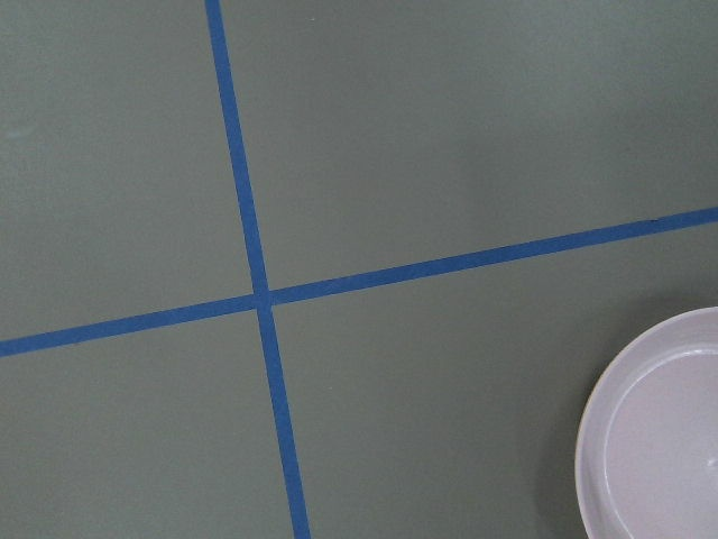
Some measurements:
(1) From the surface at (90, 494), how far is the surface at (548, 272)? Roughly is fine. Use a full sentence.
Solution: The real-world distance between the surface at (90, 494) and the surface at (548, 272) is approximately 328 mm.
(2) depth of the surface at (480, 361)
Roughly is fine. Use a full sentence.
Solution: The surface at (480, 361) appears at a camera distance of 340 mm.
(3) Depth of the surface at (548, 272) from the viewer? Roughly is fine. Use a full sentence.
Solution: The surface at (548, 272) has a depth from the camera of 347 mm.
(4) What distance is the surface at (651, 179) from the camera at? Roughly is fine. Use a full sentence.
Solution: The camera is separated from the surface at (651, 179) by 354 mm.
